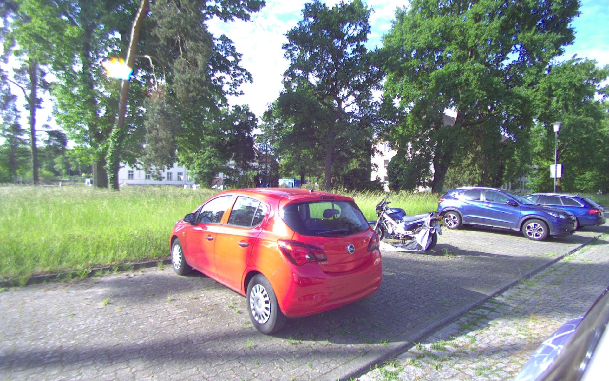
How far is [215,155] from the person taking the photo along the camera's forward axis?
51.9 m

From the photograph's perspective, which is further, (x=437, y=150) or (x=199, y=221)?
(x=437, y=150)

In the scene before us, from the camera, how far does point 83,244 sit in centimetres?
566

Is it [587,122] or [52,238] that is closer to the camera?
[52,238]

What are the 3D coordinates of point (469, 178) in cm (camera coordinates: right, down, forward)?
(2465, -112, 4597)

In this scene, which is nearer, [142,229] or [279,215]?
[279,215]

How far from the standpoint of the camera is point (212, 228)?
4.31 meters

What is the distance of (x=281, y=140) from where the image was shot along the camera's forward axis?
2808 centimetres

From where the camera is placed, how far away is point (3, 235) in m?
5.35

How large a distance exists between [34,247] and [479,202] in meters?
12.4

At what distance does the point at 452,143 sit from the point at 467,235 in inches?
810

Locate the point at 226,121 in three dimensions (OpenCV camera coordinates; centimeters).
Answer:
(-1197, -1014, 5086)

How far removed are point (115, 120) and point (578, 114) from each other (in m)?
63.9

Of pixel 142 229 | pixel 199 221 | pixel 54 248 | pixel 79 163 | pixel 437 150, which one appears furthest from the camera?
pixel 437 150

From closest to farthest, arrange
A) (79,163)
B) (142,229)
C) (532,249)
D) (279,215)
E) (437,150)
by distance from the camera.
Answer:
(279,215)
(142,229)
(532,249)
(79,163)
(437,150)

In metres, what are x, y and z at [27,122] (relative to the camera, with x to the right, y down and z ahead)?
(-30.91, -7.05, 35.61)

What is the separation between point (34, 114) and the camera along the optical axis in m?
33.8

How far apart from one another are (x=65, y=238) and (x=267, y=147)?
45.9 meters

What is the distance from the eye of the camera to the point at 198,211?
4858 mm

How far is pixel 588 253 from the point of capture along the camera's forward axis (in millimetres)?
7986

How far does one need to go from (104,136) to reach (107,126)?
0.91m

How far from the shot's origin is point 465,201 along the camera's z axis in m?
11.6

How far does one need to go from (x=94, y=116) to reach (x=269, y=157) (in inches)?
1138
